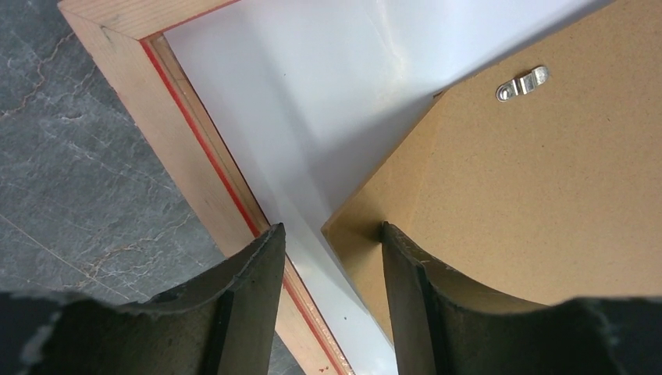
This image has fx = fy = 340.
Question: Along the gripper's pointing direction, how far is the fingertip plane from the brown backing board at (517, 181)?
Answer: 2.9 cm forward.

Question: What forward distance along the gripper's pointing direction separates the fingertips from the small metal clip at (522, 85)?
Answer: About 4.6 cm.

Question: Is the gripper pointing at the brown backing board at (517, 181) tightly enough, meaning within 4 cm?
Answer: No.

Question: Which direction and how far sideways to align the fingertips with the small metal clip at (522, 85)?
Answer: From here, 8.3 cm to the right.

